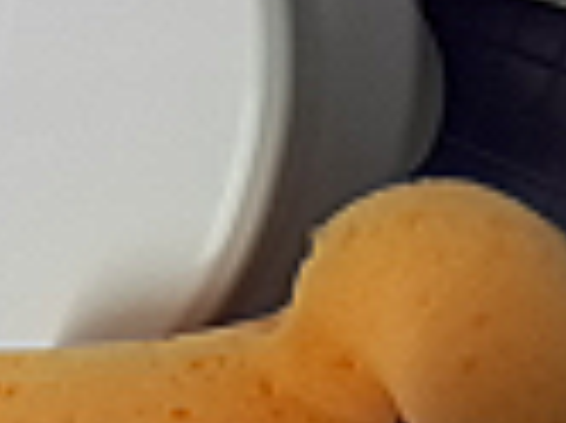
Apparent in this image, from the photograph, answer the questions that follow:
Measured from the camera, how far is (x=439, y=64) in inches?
22.42

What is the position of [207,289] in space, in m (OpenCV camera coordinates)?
(-0.022, 0.024, 0.190)

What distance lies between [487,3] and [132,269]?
18.84 inches

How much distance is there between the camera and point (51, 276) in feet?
0.686

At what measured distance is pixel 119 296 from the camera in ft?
0.661

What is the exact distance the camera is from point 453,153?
582 mm

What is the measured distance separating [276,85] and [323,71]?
0.070 feet

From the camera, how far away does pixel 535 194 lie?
54.5cm

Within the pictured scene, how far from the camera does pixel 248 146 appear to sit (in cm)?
18.0

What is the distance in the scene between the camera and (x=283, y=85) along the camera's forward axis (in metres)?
0.177

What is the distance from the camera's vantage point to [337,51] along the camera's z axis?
192mm

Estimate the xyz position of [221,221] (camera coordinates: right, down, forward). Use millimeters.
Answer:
(-18, 3, 185)

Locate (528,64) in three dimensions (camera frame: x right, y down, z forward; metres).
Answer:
(0.233, -0.139, 0.534)

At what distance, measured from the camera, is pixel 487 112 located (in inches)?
22.02

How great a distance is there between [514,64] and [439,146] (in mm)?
108
